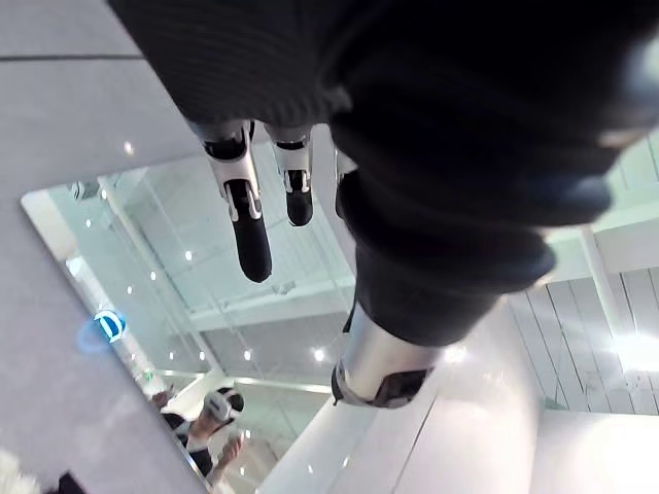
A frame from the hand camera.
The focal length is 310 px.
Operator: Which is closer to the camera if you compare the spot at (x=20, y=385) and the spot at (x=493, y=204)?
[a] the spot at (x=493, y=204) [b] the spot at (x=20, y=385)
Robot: a
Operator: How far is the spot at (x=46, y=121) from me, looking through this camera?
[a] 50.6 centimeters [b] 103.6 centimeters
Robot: a
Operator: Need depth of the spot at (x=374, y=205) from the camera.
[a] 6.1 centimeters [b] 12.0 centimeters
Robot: a
